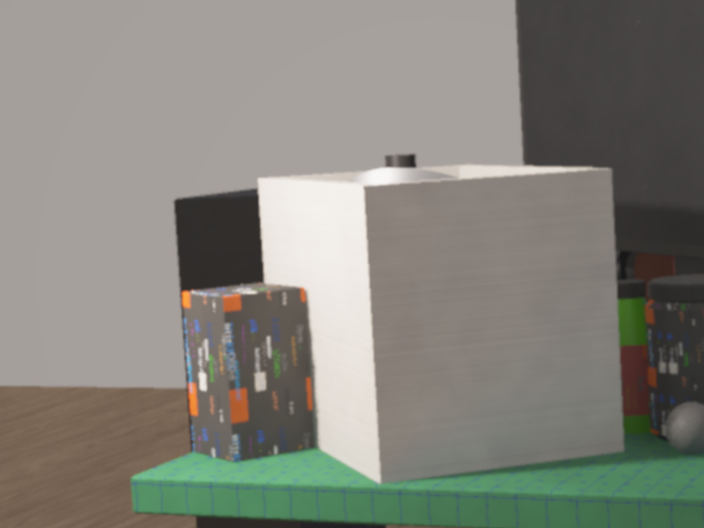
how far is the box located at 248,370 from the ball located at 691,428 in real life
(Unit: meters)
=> ~0.36 m
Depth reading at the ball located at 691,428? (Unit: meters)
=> ~1.26 m
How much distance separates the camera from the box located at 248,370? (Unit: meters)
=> ~1.37 m
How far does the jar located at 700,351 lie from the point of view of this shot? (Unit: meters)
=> ~1.30 m
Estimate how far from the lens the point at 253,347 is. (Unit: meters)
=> ~1.37 m
